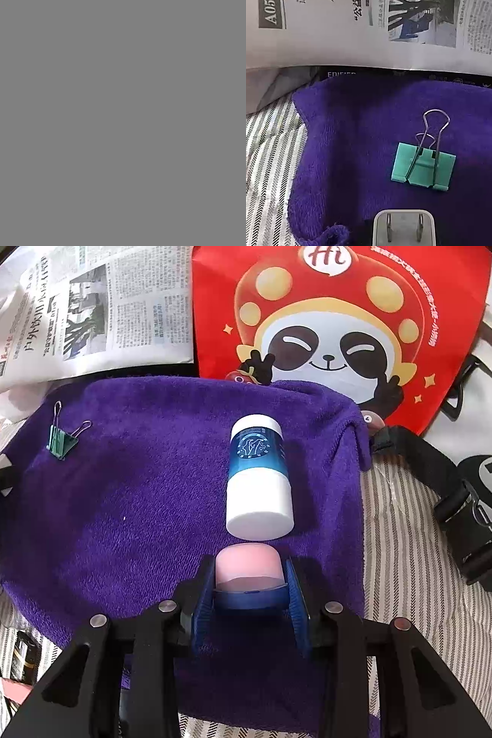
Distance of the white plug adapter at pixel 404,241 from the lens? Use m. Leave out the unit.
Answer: 0.087
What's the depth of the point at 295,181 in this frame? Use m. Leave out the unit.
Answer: 0.129
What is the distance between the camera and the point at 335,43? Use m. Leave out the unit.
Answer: 0.130
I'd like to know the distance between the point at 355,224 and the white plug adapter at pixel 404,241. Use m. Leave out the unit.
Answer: 0.051
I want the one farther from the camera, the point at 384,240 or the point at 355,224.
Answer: point at 355,224
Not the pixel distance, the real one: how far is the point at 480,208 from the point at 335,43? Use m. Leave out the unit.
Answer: 0.146
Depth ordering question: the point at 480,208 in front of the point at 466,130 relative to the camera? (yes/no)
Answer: yes
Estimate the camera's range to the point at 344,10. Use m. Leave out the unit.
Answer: 0.137
